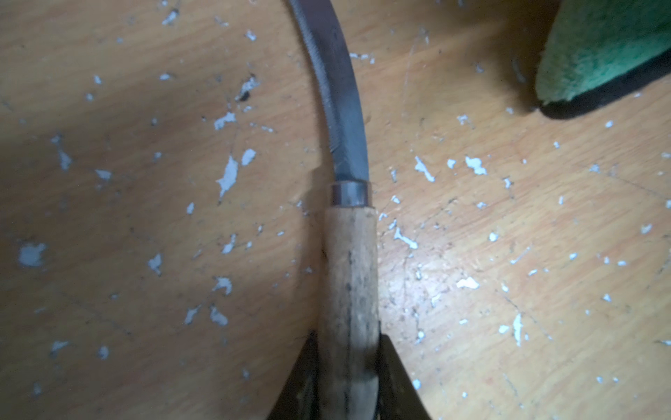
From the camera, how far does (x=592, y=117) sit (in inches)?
4.42

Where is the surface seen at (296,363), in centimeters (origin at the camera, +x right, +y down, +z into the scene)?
(-1.6, 4.7, 7.8)

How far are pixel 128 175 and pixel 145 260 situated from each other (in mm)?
30

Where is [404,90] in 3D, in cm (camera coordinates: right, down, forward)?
(2.6, -4.9, 10.0)

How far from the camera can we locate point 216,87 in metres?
0.09

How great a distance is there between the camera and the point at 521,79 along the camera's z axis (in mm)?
107

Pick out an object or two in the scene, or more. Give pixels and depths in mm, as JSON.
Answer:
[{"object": "chip-flecked table", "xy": [145, 182], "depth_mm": 89}, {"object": "green rag", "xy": [603, 50], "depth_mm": 78}, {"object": "sickle", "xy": [350, 254], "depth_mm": 80}]

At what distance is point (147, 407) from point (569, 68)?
7.77 inches

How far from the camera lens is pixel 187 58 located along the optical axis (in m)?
0.09

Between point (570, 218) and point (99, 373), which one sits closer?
point (99, 373)

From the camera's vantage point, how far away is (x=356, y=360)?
0.252ft

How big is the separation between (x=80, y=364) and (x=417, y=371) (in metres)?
0.13

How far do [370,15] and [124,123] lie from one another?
103 mm

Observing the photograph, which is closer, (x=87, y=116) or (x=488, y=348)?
(x=87, y=116)

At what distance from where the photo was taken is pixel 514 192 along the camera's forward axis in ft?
0.35

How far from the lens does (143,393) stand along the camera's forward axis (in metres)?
0.09

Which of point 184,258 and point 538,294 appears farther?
point 538,294

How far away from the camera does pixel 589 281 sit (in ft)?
0.38
